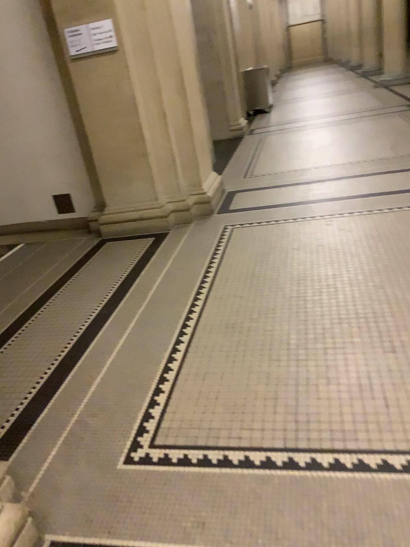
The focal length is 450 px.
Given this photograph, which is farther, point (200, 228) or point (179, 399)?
point (200, 228)

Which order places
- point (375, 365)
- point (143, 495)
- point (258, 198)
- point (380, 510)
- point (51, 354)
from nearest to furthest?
1. point (380, 510)
2. point (143, 495)
3. point (375, 365)
4. point (51, 354)
5. point (258, 198)

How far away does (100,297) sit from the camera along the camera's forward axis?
320cm

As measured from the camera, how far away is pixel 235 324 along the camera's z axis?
256 cm

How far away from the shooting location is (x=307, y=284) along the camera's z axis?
285 cm

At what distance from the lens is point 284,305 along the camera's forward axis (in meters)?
2.66

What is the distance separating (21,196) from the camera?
4.87 m

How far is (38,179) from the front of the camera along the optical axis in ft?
15.6

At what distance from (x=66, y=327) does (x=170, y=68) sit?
253 centimetres

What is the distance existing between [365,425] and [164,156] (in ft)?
10.5

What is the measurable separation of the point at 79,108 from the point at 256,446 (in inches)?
137

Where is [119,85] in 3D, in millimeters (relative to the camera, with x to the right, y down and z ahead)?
(-727, -1567, 3891)

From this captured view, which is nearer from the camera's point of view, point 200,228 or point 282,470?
point 282,470

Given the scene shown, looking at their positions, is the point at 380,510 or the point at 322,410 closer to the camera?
the point at 380,510

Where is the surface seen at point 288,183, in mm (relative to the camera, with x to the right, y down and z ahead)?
(913, -906, 4891)

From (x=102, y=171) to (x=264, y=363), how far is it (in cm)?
280

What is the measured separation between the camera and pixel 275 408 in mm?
1912

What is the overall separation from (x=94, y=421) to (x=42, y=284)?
73.8 inches

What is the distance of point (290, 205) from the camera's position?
4.32 m

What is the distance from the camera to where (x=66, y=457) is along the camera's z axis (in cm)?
186

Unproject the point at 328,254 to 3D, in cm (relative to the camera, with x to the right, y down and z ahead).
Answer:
(88, -9, 319)

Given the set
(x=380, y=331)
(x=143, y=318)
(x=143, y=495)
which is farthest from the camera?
(x=143, y=318)

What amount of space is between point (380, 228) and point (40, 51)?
134 inches
